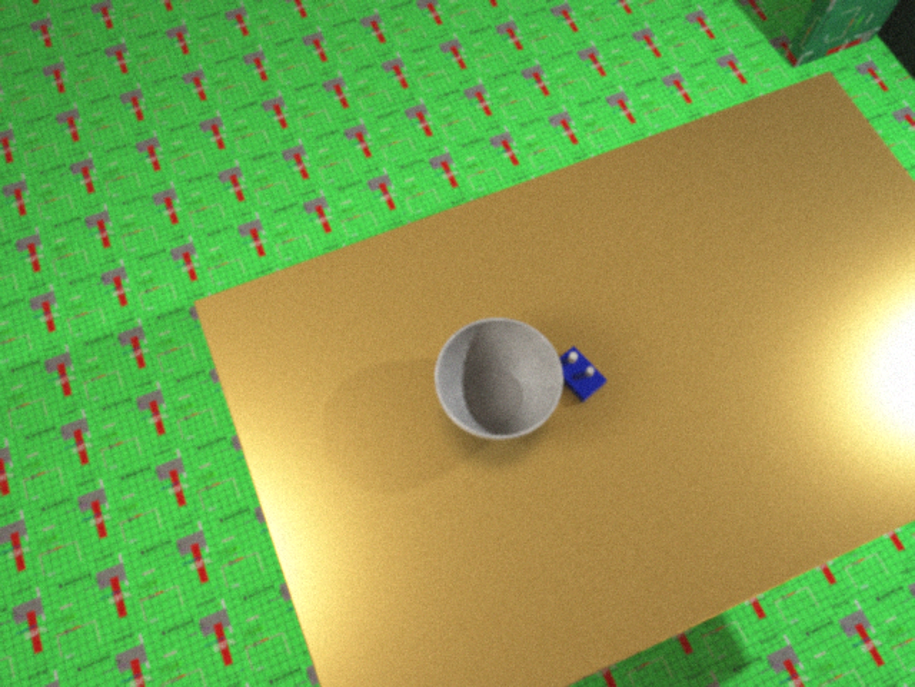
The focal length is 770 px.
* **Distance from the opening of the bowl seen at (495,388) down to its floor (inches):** 3.2
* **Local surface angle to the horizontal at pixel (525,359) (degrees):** 55
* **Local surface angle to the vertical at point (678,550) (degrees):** 90
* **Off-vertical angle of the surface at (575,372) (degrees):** 90
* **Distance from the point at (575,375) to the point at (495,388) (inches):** 4.7
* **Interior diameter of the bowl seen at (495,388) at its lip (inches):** 6.6
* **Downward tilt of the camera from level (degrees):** 68
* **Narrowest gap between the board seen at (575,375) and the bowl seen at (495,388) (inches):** 1.1
